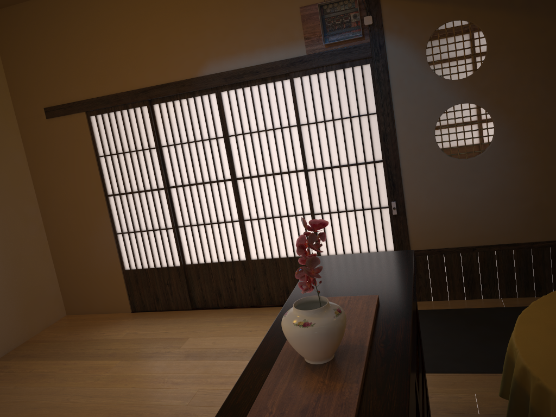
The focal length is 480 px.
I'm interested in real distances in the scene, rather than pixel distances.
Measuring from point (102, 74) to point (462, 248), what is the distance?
11.2 feet

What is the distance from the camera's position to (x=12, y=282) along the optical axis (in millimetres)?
4447

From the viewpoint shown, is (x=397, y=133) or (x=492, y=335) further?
(x=397, y=133)

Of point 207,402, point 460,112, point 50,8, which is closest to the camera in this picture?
point 207,402

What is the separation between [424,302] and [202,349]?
5.99 ft

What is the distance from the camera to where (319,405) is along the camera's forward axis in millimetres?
1184

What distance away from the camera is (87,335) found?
4.42 metres

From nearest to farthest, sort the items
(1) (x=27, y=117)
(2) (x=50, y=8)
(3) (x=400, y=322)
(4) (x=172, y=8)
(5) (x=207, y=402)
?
(3) (x=400, y=322) → (5) (x=207, y=402) → (4) (x=172, y=8) → (2) (x=50, y=8) → (1) (x=27, y=117)

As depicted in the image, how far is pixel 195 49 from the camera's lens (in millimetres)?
4042

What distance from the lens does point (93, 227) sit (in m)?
4.71

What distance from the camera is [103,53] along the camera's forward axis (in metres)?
4.29

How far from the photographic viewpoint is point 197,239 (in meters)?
6.79

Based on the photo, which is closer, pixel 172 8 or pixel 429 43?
pixel 172 8

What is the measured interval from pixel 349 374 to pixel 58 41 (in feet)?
13.9

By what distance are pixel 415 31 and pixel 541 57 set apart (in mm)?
885

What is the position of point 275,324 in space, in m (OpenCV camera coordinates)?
(-0.01, 0.47, 1.73)

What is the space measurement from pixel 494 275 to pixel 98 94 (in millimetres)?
3722

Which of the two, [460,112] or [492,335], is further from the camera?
[460,112]

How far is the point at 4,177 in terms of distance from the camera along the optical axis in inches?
177

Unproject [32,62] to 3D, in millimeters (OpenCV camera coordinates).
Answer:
(-2296, -1235, 4507)

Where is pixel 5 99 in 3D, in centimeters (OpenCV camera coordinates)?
(-260, -91, 459)

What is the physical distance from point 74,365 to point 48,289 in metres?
1.26

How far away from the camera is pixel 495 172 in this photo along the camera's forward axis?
3599mm
